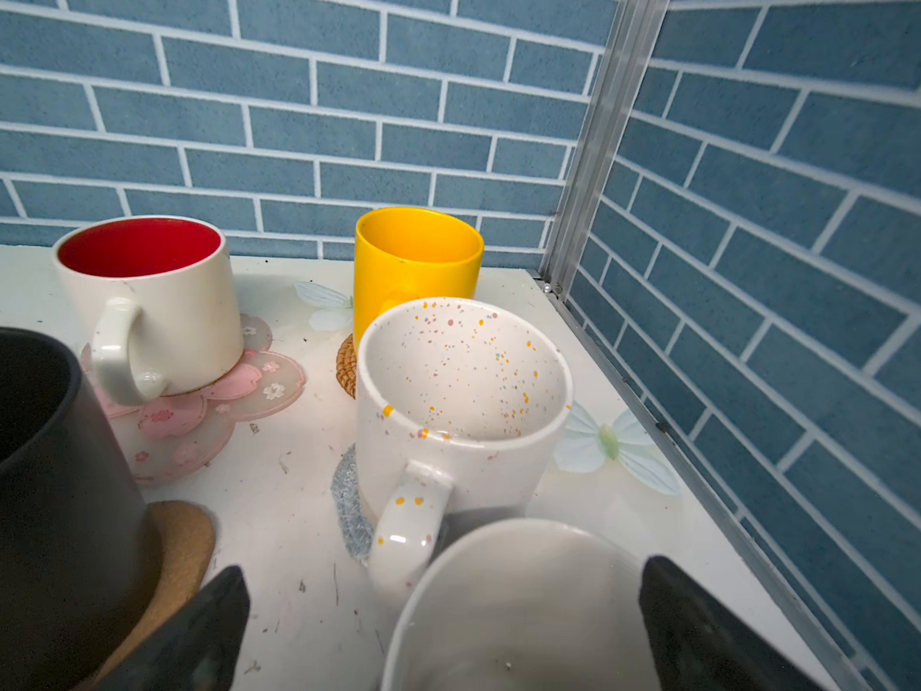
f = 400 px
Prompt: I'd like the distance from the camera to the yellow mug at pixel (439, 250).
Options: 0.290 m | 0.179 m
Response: 0.290 m

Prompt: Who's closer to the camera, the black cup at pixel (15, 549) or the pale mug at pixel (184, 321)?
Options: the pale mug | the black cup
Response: the black cup

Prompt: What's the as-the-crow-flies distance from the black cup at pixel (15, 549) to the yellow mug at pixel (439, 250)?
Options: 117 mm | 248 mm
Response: 248 mm

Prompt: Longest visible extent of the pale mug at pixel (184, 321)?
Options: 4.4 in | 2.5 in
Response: 4.4 in

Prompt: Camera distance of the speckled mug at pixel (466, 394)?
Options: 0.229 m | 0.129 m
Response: 0.229 m

